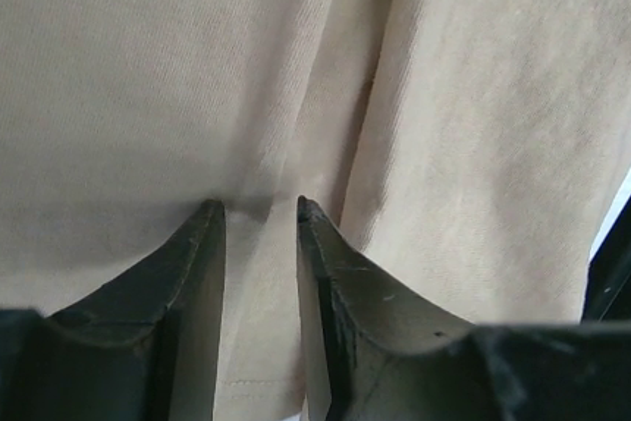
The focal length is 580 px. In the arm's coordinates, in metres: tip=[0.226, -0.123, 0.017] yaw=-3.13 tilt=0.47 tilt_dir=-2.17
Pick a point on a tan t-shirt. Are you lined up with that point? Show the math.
Tan t-shirt: pixel (72, 9)
Going straight down, the gripper lands at: (253, 203)
Gap right in the image ≈ -0.038 m
Gap up in the image ≈ 0.056 m
Image right, in the arm's axes = (cos(yaw), sin(yaw)) = (cos(-3.13), sin(-3.13)) = (-1.000, -0.012)
Image up, in the arm's axes = (-sin(yaw), cos(yaw)) = (0.012, -1.000)
Move = gap right · image right + gap up · image up = -0.038 · (-1.000, -0.012) + 0.056 · (0.012, -1.000) = (0.039, -0.056) m
Goal = tip + move = (0.226, -0.123) + (0.039, -0.056) = (0.265, -0.179) m
Distance to move = √(0.039² + (-0.056)²) = 0.068 m
Lined up (within 0.02 m)? 0.068 ≥ 0.02, so no
